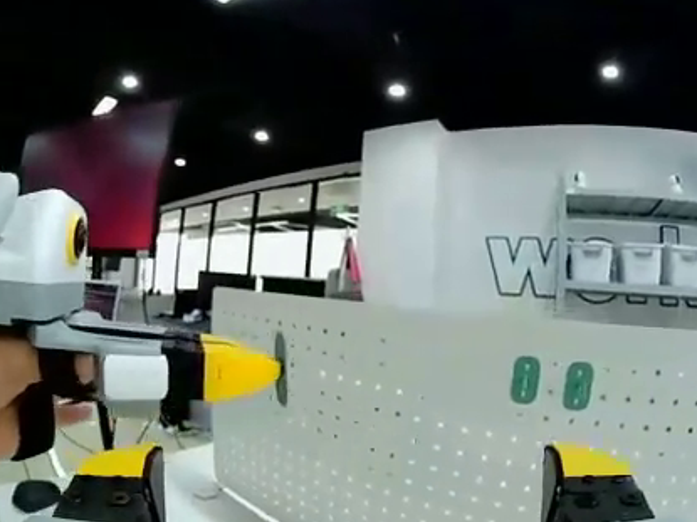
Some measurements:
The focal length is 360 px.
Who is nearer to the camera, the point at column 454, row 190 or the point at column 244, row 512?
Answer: The point at column 244, row 512.
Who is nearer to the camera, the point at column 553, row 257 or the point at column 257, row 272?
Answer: The point at column 553, row 257.
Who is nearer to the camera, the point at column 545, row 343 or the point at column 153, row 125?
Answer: The point at column 545, row 343.
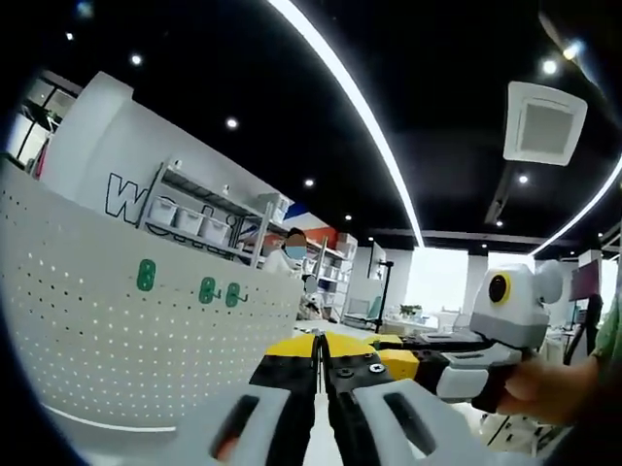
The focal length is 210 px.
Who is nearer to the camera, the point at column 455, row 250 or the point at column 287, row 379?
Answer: The point at column 287, row 379.
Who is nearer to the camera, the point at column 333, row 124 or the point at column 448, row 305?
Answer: The point at column 333, row 124.
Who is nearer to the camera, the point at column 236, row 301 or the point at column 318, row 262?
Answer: The point at column 236, row 301.
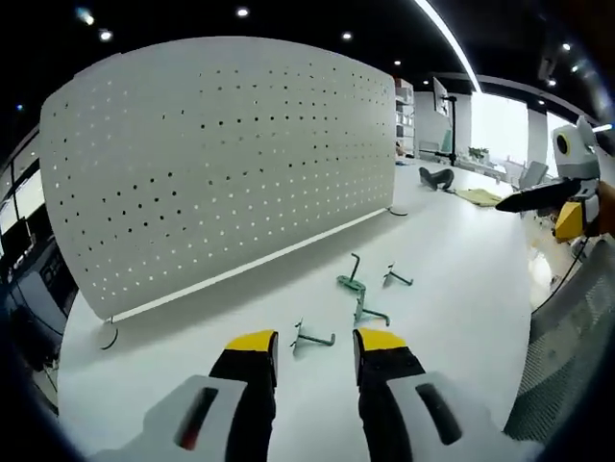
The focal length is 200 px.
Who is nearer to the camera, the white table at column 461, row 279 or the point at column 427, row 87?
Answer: The white table at column 461, row 279.
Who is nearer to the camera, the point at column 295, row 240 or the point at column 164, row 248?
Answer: The point at column 164, row 248.
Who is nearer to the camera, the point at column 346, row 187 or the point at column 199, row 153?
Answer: The point at column 199, row 153.
